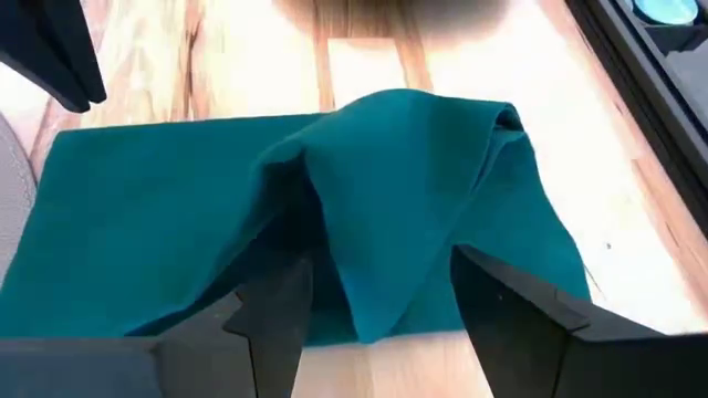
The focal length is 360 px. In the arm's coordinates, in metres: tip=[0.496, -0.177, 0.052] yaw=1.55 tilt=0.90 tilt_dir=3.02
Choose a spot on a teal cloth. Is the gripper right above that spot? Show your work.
Teal cloth: at (163, 194)
Spot straight below the gripper: (366, 295)
Offset right in the picture ≈ -0.093 m
Offset up in the picture ≈ 0.047 m
Picture right, in the arm's axes = (cos(yaw), sin(yaw)) = (cos(1.55), sin(1.55)) = (0.021, 1.000)
Picture up, in the arm's axes = (-sin(yaw), cos(yaw)) = (-1.000, 0.021)
Move = offset right · picture right + offset up · picture up = -0.093 · (0.021, 1.000) + 0.047 · (-1.000, 0.021) = (-0.049, -0.092) m
Target = tip + move = (0.496, -0.177) + (-0.049, -0.092) = (0.447, -0.269) m
Distance to move = √((-0.049)² + (-0.092)²) = 0.104 m
Lined up (within 0.02 m)? 0.104 ≥ 0.02, so no
